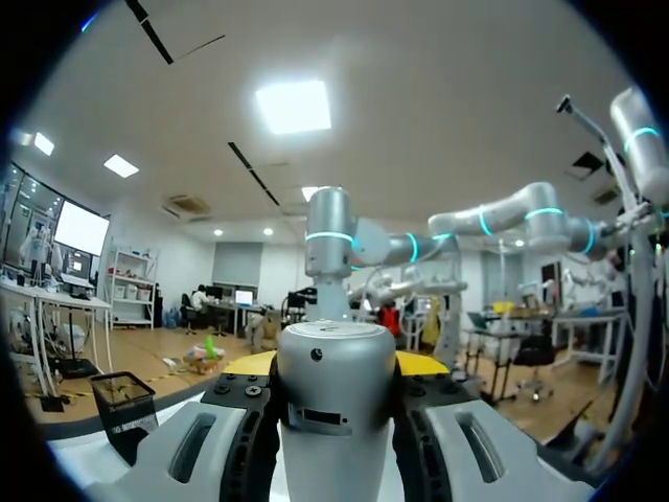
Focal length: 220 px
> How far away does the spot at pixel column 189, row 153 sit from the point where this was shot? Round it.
212 cm
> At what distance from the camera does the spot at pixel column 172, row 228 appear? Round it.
419 cm
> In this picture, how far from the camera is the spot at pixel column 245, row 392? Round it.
7 cm
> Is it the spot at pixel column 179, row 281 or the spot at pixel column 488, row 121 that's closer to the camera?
The spot at pixel column 488, row 121
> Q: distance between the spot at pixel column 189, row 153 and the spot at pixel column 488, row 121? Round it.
344 cm
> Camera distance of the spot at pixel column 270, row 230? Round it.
471 cm
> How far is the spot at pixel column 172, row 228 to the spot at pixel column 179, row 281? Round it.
130 cm
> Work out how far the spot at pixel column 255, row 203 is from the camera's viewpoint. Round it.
364 cm
